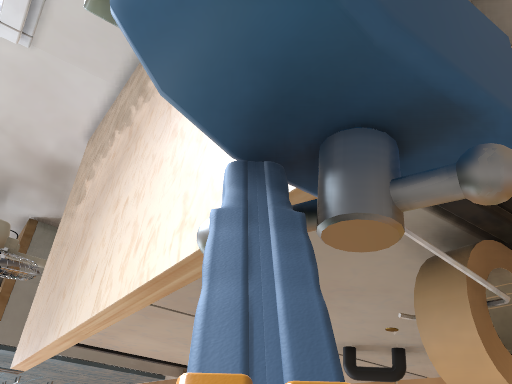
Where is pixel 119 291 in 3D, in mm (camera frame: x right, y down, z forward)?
(-169, 123, 557)

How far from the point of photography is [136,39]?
164 mm

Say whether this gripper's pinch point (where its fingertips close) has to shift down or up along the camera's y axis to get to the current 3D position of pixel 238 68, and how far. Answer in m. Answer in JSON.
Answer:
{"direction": "up", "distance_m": 0.036}

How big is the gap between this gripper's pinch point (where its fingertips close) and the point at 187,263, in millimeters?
281

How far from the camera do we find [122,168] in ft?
2.700

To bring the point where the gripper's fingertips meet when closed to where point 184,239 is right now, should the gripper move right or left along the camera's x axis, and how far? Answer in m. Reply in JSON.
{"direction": "left", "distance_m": 0.069}

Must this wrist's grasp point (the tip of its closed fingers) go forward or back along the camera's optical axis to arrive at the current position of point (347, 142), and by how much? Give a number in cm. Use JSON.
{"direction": "back", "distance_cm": 1.9}

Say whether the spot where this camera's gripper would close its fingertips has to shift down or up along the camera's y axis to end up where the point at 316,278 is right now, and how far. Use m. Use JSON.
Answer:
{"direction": "down", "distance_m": 0.024}

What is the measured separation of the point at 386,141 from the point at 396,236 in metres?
0.032

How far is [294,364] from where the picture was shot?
80 millimetres

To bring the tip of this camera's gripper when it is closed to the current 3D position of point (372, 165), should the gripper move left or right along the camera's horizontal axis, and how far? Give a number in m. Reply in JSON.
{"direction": "right", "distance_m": 0.038}

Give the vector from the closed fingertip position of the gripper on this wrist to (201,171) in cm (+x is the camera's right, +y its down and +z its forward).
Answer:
(-5.6, -1.7, 30.1)

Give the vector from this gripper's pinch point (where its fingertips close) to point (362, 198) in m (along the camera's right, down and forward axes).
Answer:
(0.033, 0.006, -0.031)

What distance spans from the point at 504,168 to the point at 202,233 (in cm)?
10.9

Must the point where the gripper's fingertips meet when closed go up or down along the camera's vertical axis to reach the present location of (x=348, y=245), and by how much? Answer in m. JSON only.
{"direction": "down", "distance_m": 0.022}

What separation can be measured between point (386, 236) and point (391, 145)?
0.031 m

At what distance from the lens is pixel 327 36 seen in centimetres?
12.6

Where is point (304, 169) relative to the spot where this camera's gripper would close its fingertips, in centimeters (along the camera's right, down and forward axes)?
(2.0, -0.5, 1.0)

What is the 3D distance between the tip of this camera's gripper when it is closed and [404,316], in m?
0.283

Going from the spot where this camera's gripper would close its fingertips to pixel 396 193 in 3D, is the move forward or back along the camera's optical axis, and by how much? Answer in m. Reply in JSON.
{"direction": "back", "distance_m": 0.029}
